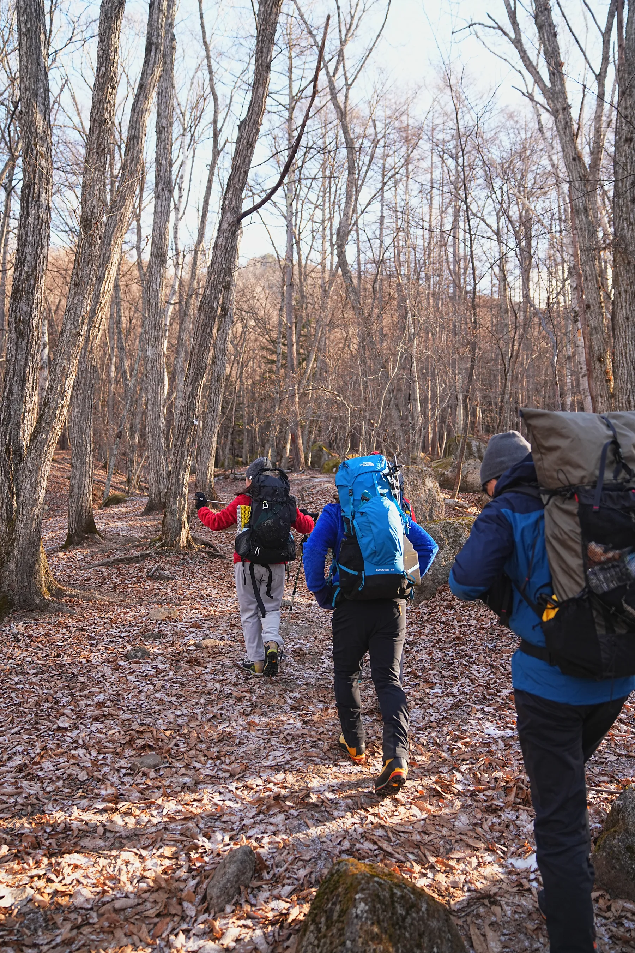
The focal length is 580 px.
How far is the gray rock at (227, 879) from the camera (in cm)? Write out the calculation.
Opposite edges: (206, 900), (254, 852)
True span ≈ 33.2 cm
Span in the image = √((254 - 206)² + (900 - 852)²) = 68 px
Distance = focal length · true span / span in the image = 580 · 33.2 / 68 = 283.2 cm
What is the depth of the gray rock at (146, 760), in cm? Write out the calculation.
Opposite edges: (130, 764), (163, 761)
True span ≈ 22.6 cm
Span in the image = √((163 - 130)² + (764 - 761)²) = 33 px
Distance = focal length · true span / span in the image = 580 · 22.6 / 33 = 397.2 cm
